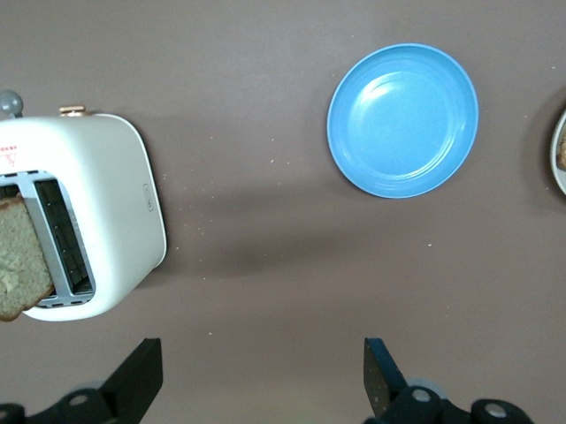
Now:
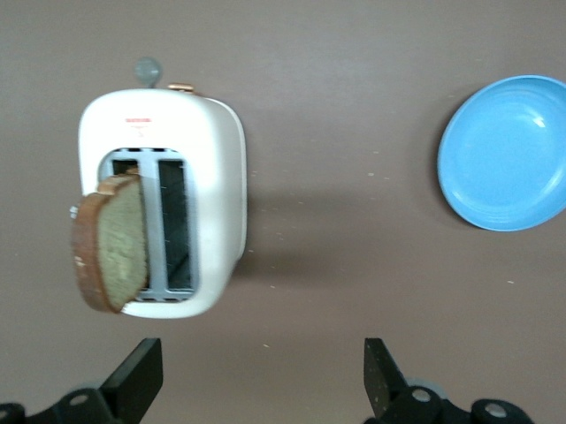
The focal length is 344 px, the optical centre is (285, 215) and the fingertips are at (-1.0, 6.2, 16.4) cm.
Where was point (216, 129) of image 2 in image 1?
[82, 147]
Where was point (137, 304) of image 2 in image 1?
[47, 310]
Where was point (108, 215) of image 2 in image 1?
out of view
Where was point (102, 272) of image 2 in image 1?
out of view
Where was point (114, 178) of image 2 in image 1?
out of view
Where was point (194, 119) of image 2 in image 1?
[55, 141]
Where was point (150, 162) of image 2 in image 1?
[28, 183]
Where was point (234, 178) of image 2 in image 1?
[127, 186]
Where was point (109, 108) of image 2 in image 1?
out of view
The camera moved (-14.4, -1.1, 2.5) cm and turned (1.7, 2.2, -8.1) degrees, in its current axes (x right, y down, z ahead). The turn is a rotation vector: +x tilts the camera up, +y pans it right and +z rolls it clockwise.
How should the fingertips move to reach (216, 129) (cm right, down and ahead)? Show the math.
In image 1: (82, 147)
Lens distortion: small
Corrected for the turn = (82, 147) rotated by (-1.7, -2.2, 8.1) degrees = (76, 127)
Parallax in x = 76 - 216 = -140 px
Pixels from centre = 76 - 285 = -209 px
Depth = (focal length * move right - pixels from centre * move ahead) / parallax = (344 * (-14.4) - (-209) * 2.5) / (-140) = (-4953.6 - (-522.5)) / (-140) = -4431.1 / (-140) = 31.7 cm
Right of the camera = (x - centre x) * depth / focal length = (216 - 285) * 31.7 / 344 = -6.4 cm
Down from the camera = (y - centre y) * depth / focal length = (129 - 215) * 31.7 / 344 = -7.9 cm
From the fingertips = (right, down, depth) - fingertips = (-6.4, -7.9, 31.7) - (-1.0, 6.2, 16.4) = (-5.4, -14.1, 15.3) cm
Would the fingertips close on that exact spot? no
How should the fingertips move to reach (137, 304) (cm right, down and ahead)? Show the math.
In image 1: (47, 310)
Lens distortion: small
Corrected for the turn = (47, 310) rotated by (-1.7, -2.2, 8.1) degrees = (13, 287)
Parallax in x = 13 - 137 = -124 px
Pixels from centre = 13 - 285 = -272 px
Depth = (focal length * move right - pixels from centre * move ahead) / parallax = (344 * (-14.4) - (-272) * 2.5) / (-124) = (-4953.6 - (-680)) / (-124) = -4273.6 / (-124) = 34.5 cm
Right of the camera: about -15.0 cm
Down from the camera: about 8.9 cm
From the fingertips = (right, down, depth) - fingertips = (-15.0, 8.9, 34.5) - (-1.0, 6.2, 16.4) = (-14.0, 2.7, 18.1) cm
Would the fingertips close on that exact spot? no
